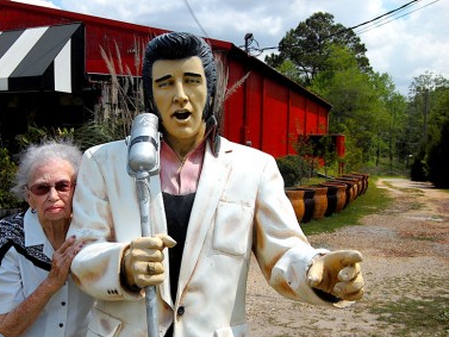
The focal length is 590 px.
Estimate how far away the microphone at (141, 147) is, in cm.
154.5
